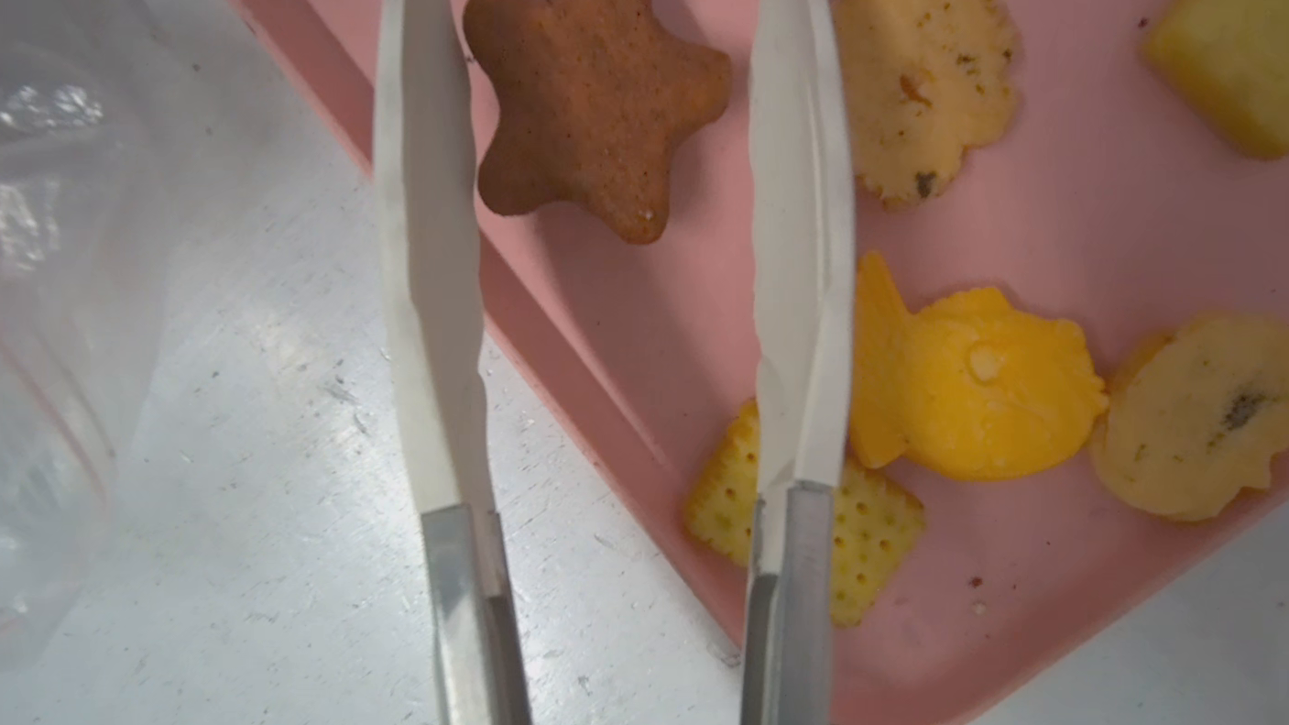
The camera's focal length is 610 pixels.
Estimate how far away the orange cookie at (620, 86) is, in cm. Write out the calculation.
Physical size ≈ 4.7 cm
Edges: (497, 98), (730, 76)
Size in the image = sqrt((730 - 497)^2 + (98 - 76)^2) = 234 px
Distance = focal length * physical size / size in the image = 610 * 4.7 / 234 = 12.3 cm
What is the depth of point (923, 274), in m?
0.137
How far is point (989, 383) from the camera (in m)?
0.128
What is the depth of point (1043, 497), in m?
0.143
